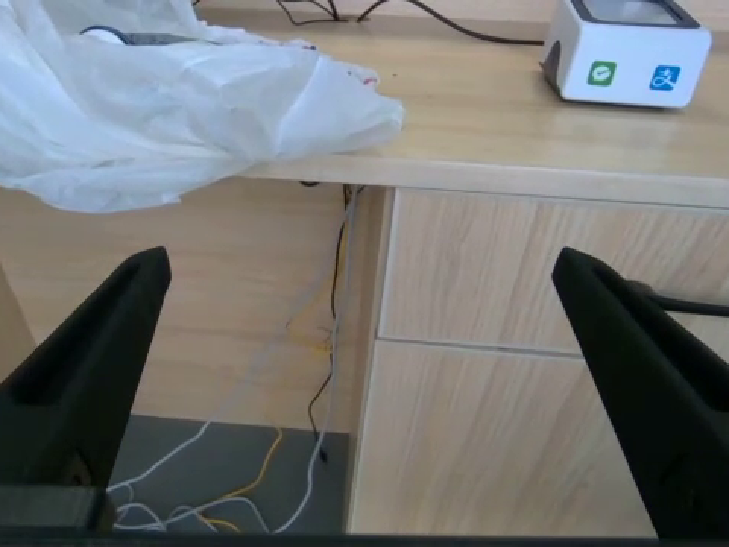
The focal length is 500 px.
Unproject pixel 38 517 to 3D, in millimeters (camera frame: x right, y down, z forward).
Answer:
(-40, 30, 57)

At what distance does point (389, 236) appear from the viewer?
13.57 inches

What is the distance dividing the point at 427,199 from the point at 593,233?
0.369 feet

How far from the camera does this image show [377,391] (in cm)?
43.6

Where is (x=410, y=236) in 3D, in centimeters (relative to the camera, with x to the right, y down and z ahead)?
(3.0, -2.5, 34.1)

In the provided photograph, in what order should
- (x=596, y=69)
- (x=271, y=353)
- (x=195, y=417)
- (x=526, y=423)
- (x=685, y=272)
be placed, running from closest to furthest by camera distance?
(x=685, y=272)
(x=596, y=69)
(x=526, y=423)
(x=271, y=353)
(x=195, y=417)

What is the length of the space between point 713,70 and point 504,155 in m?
0.337

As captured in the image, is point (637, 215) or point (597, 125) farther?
point (597, 125)

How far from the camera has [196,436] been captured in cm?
113.9

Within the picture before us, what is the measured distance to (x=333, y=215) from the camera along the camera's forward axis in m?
0.836

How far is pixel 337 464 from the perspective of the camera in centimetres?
112.1

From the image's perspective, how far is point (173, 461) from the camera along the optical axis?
3.590 ft

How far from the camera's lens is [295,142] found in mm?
230

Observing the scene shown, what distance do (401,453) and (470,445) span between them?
6.6 centimetres

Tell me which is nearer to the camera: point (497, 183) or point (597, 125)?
point (497, 183)

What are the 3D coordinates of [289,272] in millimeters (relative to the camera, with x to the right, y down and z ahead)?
(-143, 0, 912)

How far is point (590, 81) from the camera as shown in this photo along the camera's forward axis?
1.319 ft

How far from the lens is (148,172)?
245mm

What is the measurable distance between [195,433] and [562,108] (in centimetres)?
106.5

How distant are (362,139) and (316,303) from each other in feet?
2.365

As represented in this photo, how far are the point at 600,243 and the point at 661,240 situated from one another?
0.038 meters

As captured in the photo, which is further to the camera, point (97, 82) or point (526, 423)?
point (526, 423)

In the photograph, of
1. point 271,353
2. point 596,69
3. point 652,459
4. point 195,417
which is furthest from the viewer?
point 195,417
